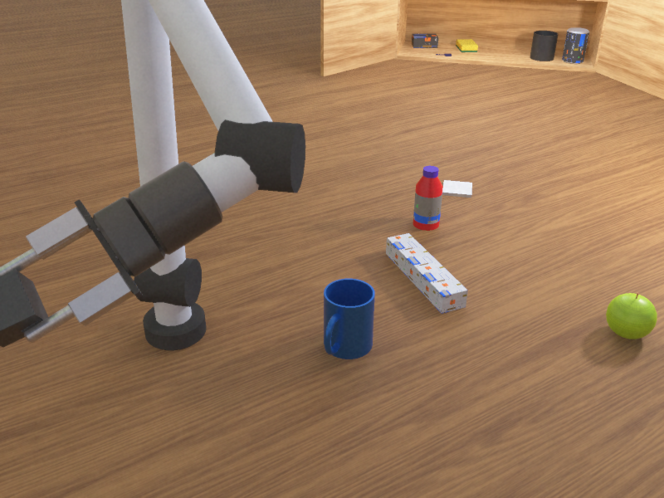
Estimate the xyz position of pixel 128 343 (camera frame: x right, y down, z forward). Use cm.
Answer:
(-31.7, 14.7, 104.8)

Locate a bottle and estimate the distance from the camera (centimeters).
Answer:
(427, 200), 132.5 centimeters

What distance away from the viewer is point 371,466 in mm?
843

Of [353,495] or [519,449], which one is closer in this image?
[353,495]

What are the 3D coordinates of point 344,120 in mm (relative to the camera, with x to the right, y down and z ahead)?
(36, -362, 1899)

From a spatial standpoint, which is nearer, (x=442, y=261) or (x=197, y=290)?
(x=197, y=290)

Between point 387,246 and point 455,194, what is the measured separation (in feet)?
0.99

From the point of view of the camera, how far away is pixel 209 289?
3.858ft

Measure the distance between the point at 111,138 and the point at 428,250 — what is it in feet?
3.13

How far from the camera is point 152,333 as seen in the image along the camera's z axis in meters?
1.02

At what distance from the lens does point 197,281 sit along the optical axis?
40.47 inches

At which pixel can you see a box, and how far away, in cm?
(427,273), 115.7 cm

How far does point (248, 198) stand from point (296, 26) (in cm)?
162.8

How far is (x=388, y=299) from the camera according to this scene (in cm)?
115.3

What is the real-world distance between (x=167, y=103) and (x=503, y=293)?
0.65m

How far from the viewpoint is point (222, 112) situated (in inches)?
27.50

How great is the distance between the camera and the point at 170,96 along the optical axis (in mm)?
892

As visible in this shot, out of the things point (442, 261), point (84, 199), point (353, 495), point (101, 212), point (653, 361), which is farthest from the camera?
point (84, 199)

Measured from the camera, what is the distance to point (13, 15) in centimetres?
303.2
